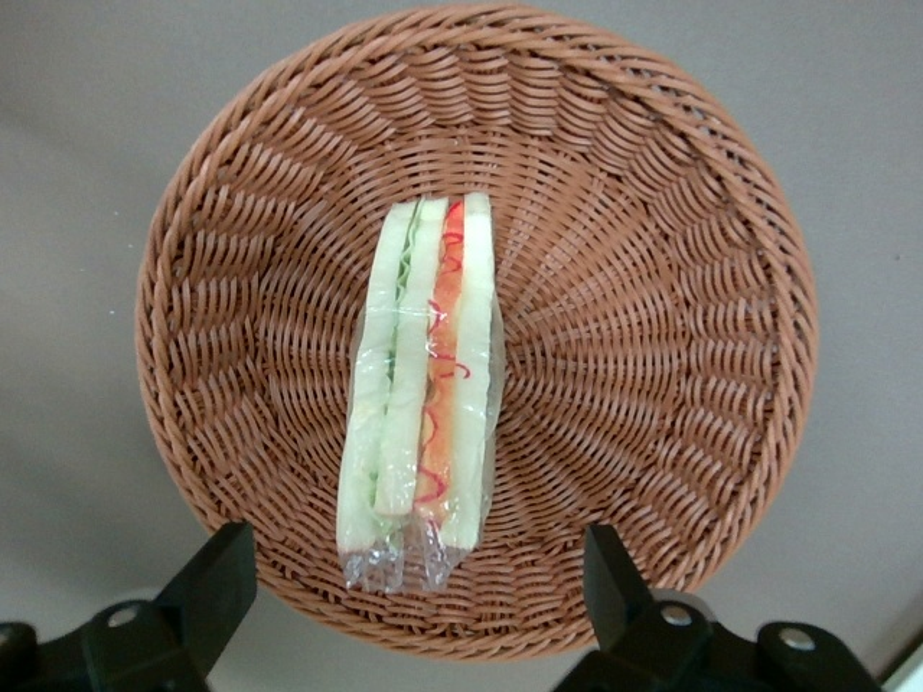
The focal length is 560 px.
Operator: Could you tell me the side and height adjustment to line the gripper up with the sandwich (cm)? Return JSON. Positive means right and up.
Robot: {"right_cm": -0.3, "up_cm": 3.7}
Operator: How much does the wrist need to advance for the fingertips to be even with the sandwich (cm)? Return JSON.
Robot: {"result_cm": 4.3}
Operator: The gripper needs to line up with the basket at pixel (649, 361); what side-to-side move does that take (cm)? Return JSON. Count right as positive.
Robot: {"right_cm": 10.3}
